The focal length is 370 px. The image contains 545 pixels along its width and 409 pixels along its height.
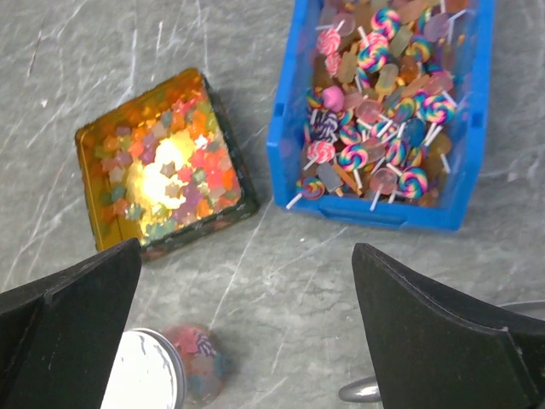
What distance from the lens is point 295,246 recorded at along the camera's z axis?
0.380 m

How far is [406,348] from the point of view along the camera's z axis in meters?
0.096

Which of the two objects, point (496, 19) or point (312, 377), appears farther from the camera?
point (496, 19)

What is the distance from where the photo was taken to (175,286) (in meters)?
0.403

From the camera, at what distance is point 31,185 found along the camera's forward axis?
19.42 inches

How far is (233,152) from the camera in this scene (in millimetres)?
382

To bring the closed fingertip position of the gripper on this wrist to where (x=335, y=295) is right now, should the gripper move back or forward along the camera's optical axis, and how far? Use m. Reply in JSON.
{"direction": "forward", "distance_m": 0.210}

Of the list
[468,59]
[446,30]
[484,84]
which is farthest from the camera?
[446,30]

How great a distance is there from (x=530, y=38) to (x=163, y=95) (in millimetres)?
385

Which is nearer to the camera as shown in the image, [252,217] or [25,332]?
[25,332]

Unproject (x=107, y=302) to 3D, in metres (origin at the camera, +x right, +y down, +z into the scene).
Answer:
(-0.053, 0.032, 0.117)

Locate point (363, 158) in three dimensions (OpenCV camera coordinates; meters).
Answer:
(0.079, -0.040, 0.327)

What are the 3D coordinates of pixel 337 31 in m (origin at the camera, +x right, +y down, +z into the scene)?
(0.059, -0.159, 0.340)

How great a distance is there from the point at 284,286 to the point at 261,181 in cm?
11.6

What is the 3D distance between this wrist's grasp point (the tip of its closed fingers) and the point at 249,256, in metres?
0.244

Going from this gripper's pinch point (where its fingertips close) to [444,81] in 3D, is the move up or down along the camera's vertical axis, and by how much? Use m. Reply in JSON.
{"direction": "up", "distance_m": 0.122}

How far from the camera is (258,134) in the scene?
42.0 cm

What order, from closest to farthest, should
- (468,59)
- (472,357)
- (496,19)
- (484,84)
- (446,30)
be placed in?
(472,357) < (484,84) < (468,59) < (446,30) < (496,19)

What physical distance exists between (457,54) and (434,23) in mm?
32

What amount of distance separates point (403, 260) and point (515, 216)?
104 millimetres

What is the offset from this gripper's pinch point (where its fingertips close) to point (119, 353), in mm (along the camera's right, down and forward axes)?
(-113, 103, 146)

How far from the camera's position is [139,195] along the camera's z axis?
1.436ft

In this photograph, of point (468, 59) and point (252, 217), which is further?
point (252, 217)

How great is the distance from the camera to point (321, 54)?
34.3 cm

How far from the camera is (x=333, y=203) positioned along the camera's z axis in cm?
32.2

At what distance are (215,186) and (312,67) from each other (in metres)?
0.158

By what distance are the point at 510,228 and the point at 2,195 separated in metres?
0.618
